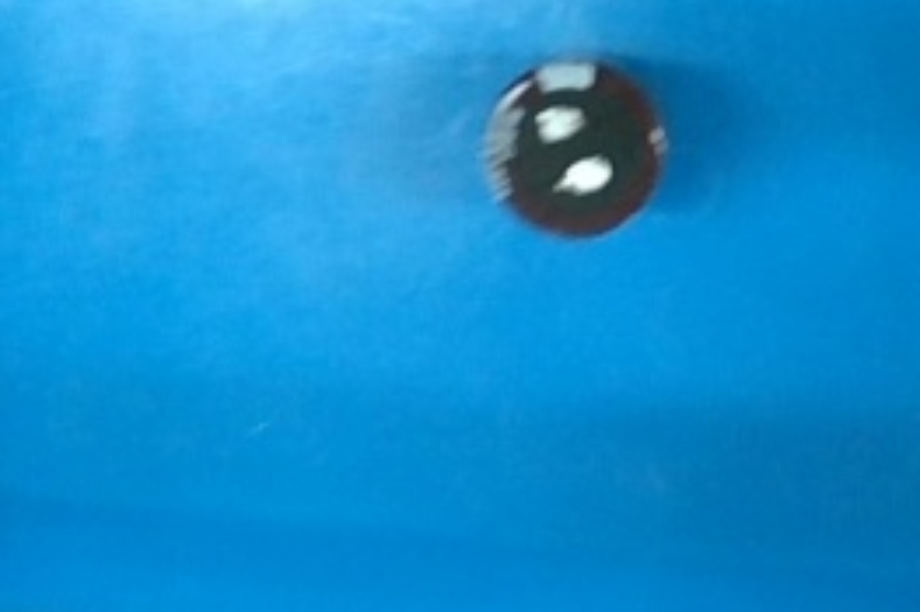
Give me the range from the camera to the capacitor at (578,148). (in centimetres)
Estimated at 22.9 centimetres.
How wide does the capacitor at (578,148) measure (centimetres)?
I'd estimate 3.0 centimetres.
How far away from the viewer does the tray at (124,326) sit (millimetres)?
Approximately 287 millimetres.
